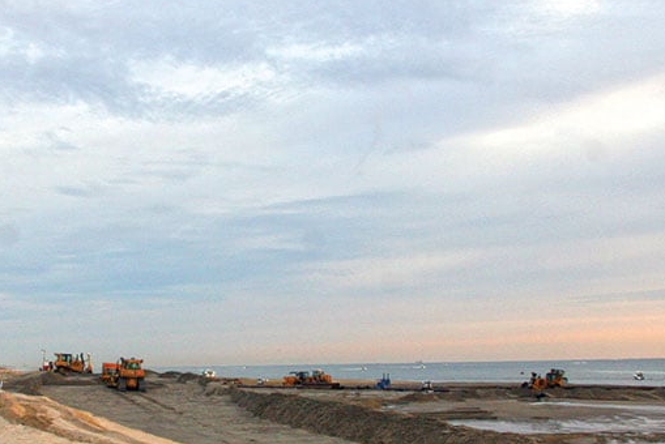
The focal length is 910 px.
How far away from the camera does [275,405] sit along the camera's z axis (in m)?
59.5

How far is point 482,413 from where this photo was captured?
56685 millimetres

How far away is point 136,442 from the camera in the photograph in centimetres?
3404

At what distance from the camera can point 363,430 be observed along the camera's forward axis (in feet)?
140

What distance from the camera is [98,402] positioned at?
65.5 m

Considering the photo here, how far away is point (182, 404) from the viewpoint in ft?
225

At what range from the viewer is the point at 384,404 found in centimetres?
6224
